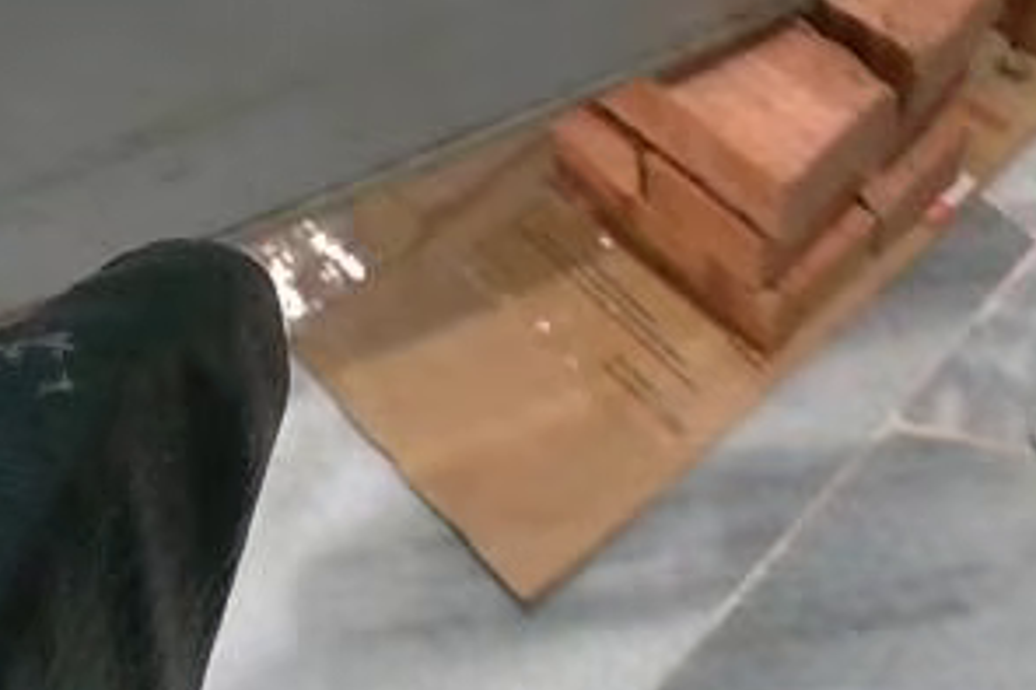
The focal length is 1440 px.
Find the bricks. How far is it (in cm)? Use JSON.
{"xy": [796, 134], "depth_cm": 72.6}
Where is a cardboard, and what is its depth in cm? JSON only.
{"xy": [544, 362], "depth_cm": 86.9}
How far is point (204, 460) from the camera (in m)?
0.086
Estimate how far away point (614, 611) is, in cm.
79.7
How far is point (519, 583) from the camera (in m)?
0.797
